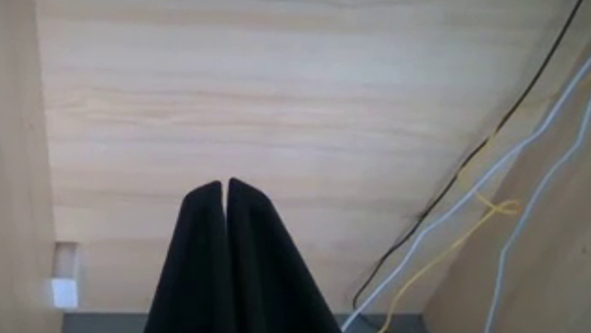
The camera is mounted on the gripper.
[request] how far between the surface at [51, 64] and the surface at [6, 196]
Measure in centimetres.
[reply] About 25.6 cm.
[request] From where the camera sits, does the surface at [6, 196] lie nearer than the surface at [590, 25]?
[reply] Yes.
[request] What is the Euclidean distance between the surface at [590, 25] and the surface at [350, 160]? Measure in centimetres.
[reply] About 34.3 cm.
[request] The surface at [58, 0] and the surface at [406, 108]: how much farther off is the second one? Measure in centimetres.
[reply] About 21.8 cm.
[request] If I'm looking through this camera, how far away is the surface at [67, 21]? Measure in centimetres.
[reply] About 73.7 cm.
